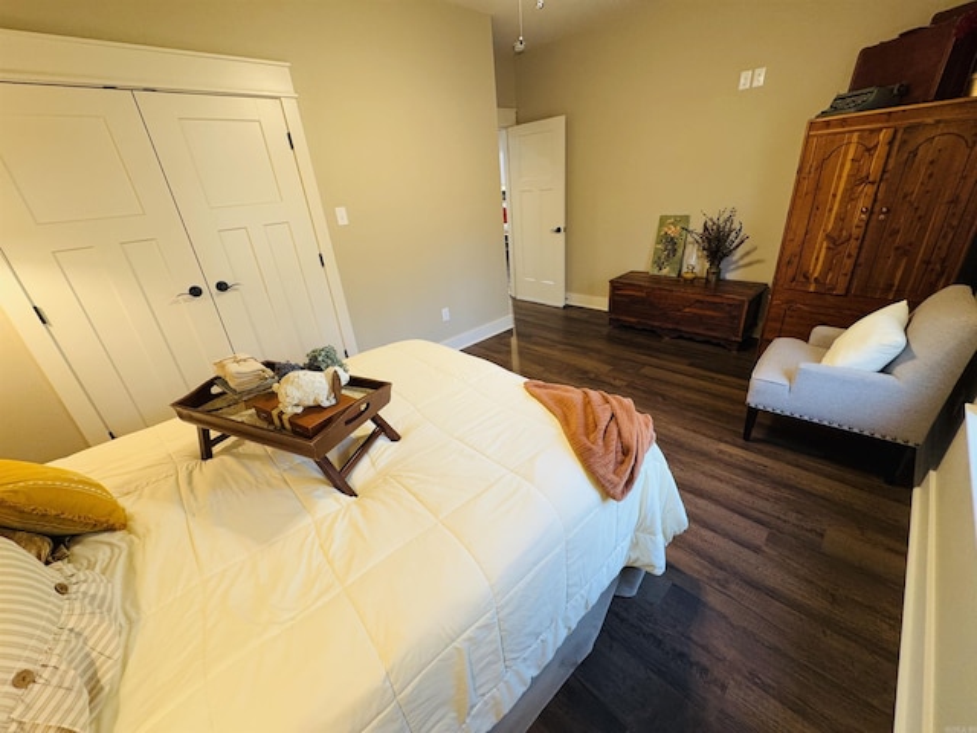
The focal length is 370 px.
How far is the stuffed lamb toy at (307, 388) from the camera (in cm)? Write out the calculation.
Edge pixels: (275, 392), (350, 376)
Actual size ≈ 21.3 cm
Apparent size = √((350 − 275)² + (392 − 376)²) = 77 px
Distance = focal length × actual size / apparent size = 370 × 21.3 / 77 = 102.4 cm
